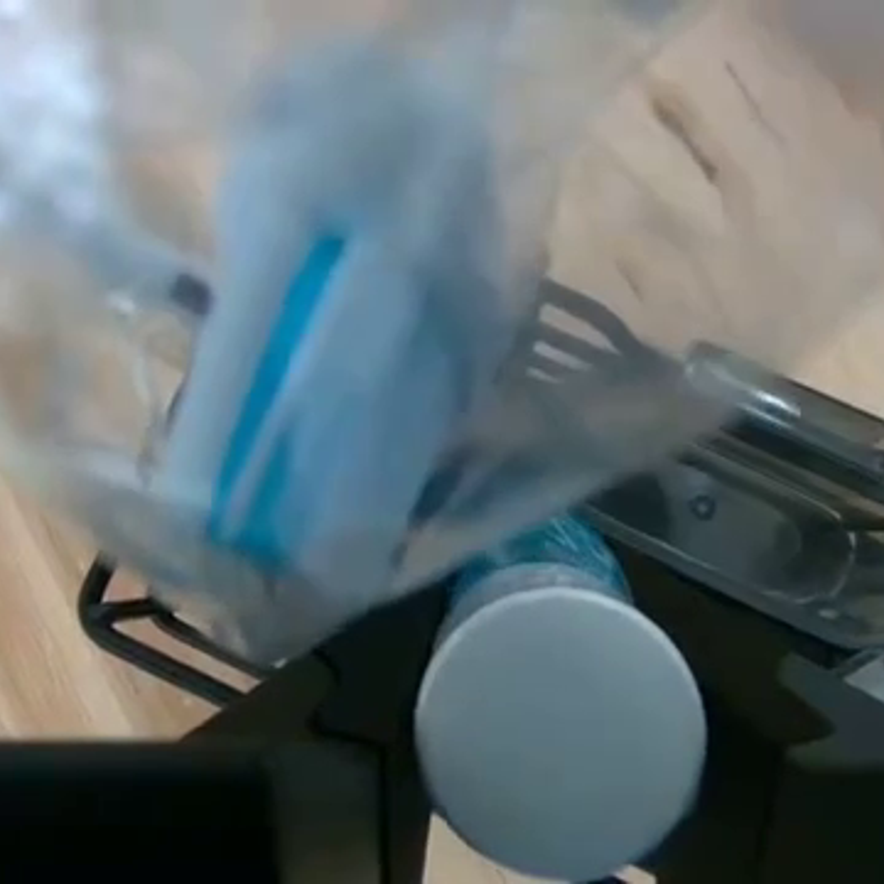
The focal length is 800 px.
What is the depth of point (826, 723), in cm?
6.1
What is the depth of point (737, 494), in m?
0.111
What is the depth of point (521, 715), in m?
0.066
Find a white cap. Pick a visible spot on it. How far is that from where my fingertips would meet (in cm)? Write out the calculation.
Where the fingertips would meet: pixel (525, 580), depth ≈ 10.9 cm
White cap: pixel (558, 710), depth ≈ 6.6 cm
Ahead = object depth - fingertip depth = 6.6 - 10.9 = -4.3 cm
Right of the fingertips ≈ -0.1 cm
Down from the fingertips ≈ 0.4 cm
Straight-line distance = sqrt(ahead^2 + right^2 + down^2) = sqrt((-4.3)^2 + (-0.1)^2 + 0.4^2) = 4.3 cm
